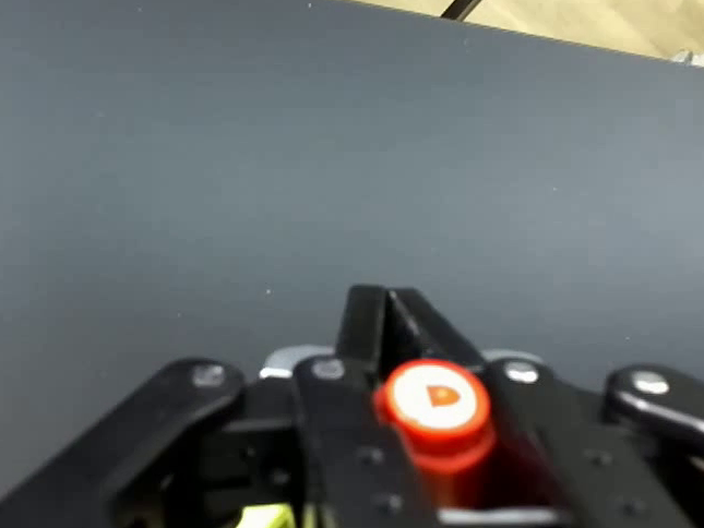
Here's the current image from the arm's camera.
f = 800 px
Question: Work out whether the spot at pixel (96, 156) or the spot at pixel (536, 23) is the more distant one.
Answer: spot at pixel (536, 23)

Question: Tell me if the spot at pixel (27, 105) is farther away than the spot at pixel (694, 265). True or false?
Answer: false

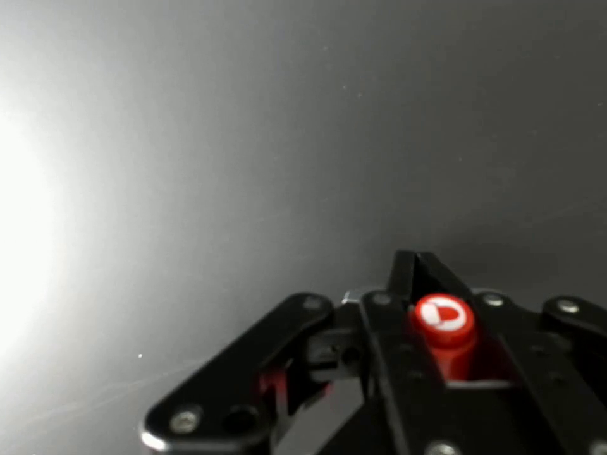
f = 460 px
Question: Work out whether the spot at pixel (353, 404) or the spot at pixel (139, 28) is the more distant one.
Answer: spot at pixel (353, 404)

